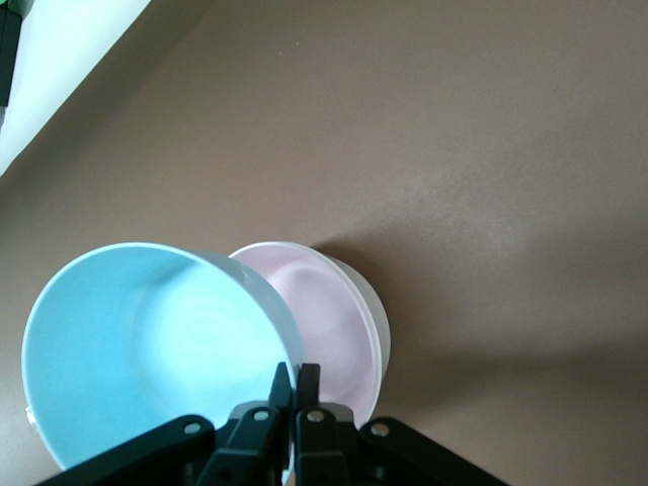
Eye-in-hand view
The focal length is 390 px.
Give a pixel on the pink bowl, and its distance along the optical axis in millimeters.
column 324, row 305, 253 mm
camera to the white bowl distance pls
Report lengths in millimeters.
220 mm
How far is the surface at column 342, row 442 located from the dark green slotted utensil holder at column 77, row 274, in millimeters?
no dark green slotted utensil holder in this image
